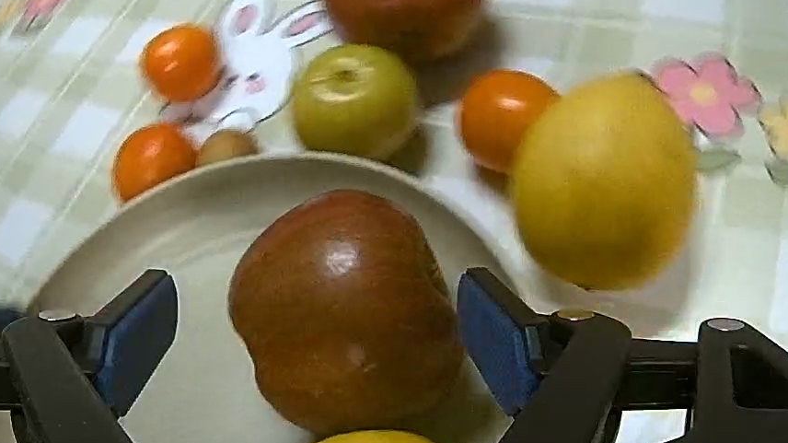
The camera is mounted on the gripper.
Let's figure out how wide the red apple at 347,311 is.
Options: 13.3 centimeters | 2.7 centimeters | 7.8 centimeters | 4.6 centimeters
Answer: 4.6 centimeters
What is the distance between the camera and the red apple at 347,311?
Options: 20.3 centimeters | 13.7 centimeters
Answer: 13.7 centimeters
